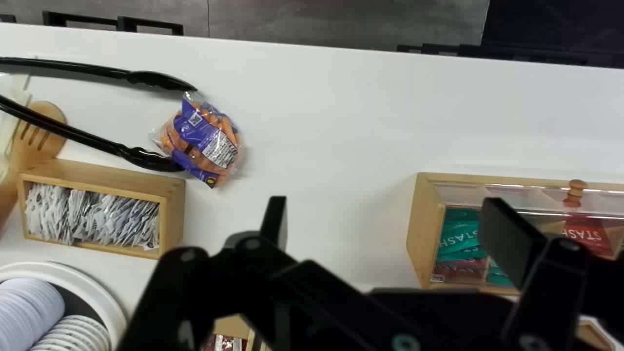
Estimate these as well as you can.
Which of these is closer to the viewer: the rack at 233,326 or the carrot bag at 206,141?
carrot bag
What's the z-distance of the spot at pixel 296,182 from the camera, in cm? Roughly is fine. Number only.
50
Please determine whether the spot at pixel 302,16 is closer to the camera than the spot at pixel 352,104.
no
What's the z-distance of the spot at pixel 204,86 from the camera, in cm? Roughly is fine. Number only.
47
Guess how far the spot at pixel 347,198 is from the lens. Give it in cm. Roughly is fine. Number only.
50
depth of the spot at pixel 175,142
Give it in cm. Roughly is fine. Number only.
44
